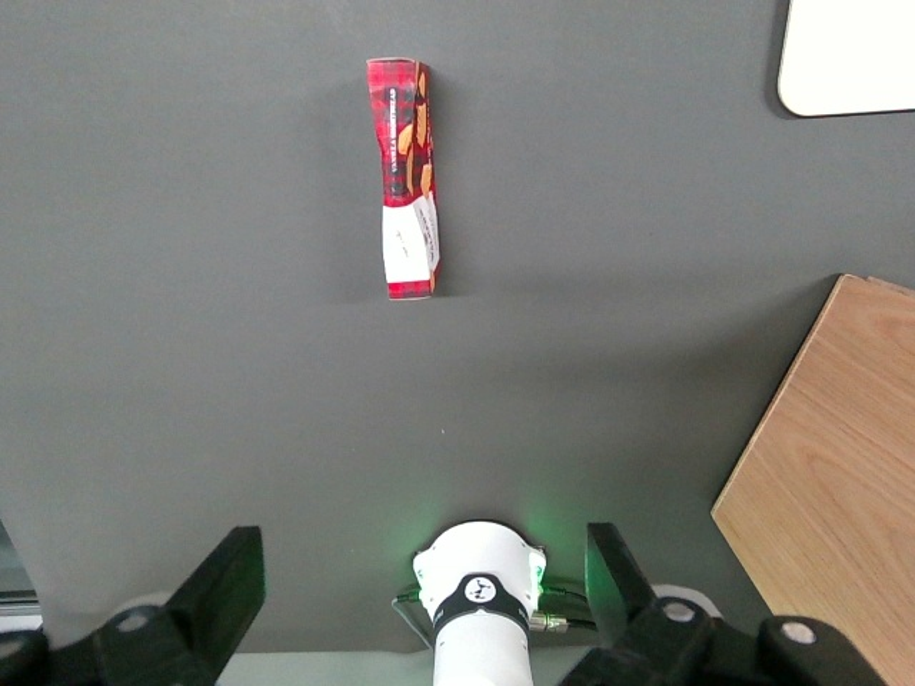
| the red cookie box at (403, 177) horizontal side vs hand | Left. |
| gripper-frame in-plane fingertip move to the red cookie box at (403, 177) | Left 37 mm / up 148 mm. |
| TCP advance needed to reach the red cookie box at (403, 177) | 357 mm. |
